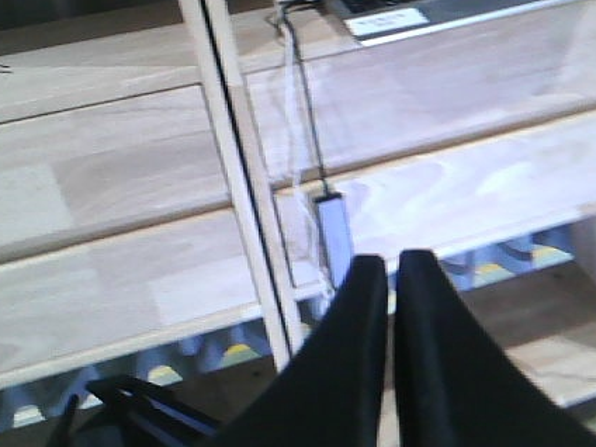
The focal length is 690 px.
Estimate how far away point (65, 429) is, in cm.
96.3
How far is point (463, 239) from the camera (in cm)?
90.8
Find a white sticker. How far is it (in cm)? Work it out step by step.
Location: (399, 18)
Edges: (349, 28), (422, 14)
Apparent span = sqrt((422 - 349)**2 + (28 - 14)**2) = 74 px
Actual span ~ 8.2 cm
Distance = focal length * actual span / apparent span = 690 * 8.2 / 74 = 76.5 cm
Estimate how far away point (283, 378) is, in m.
0.080
